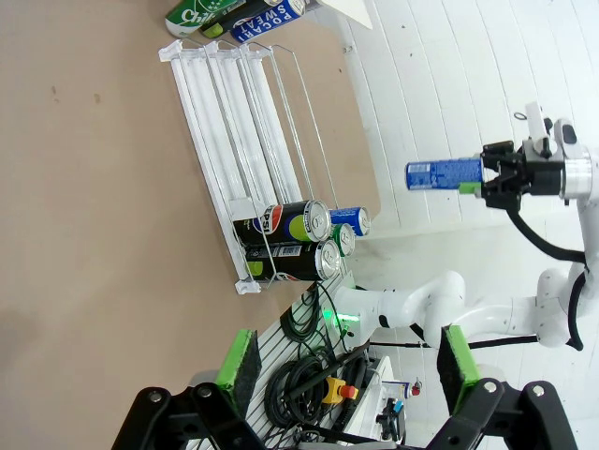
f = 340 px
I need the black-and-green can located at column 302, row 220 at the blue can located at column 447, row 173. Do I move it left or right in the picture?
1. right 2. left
1
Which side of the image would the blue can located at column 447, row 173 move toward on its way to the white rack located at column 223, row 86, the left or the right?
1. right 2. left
2
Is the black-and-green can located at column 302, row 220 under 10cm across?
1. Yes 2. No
1
